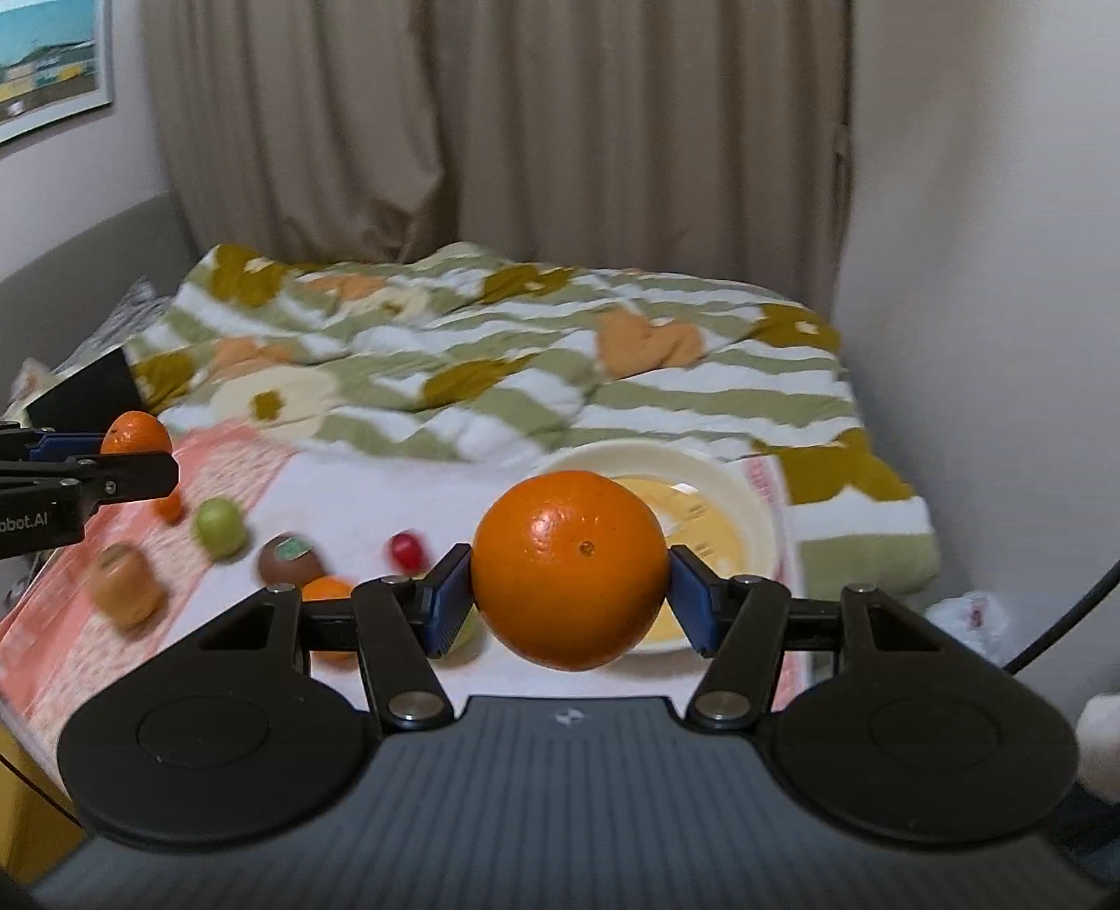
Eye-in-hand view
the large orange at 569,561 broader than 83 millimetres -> No
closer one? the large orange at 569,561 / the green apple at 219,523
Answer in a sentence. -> I'd say the large orange.
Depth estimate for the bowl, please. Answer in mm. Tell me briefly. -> Maybe 417 millimetres.
